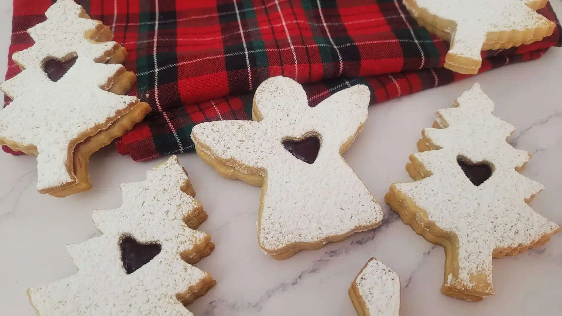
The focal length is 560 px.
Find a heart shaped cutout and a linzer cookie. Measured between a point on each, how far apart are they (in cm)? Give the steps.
Heart shaped cutout: at (137, 253), depth ≈ 25.9 cm
Linzer cookie: at (295, 164), depth ≈ 27.0 cm
Offset across the image ≈ 8.5 cm
Depth offset = 27.0 - 25.9 = 1.1 cm
Straight-line distance = √(offset across the image² + depth offset²) = √(8.5² + 1.1²) = 8.6 cm
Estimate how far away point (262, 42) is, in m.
0.308
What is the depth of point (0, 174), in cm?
28.9
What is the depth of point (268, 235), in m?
0.254
